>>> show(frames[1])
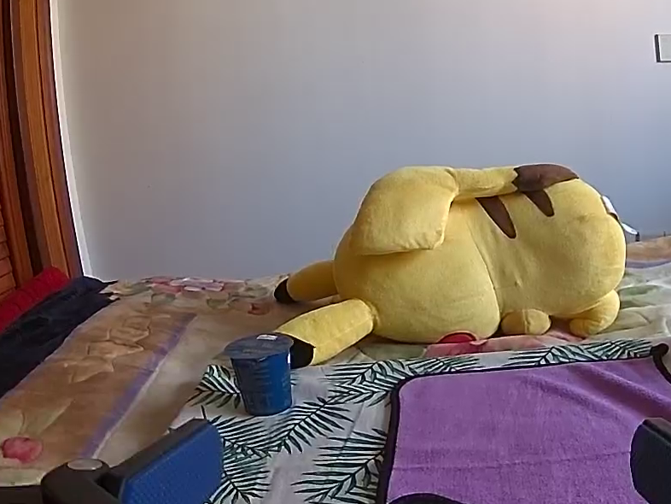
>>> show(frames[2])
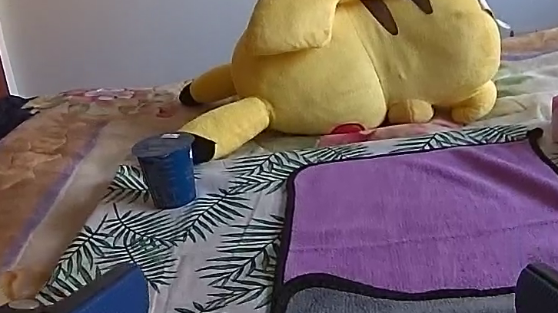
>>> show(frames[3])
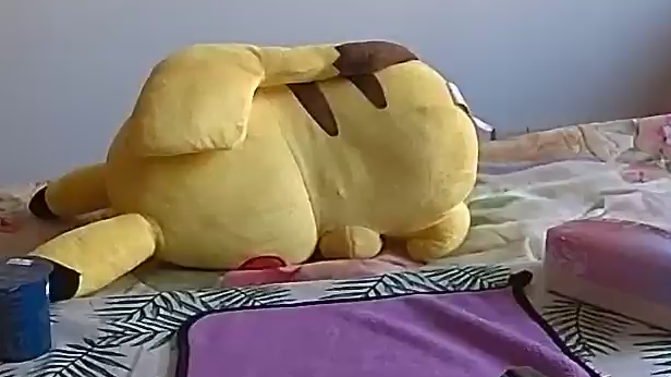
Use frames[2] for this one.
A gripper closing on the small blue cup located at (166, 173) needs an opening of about 6 cm.
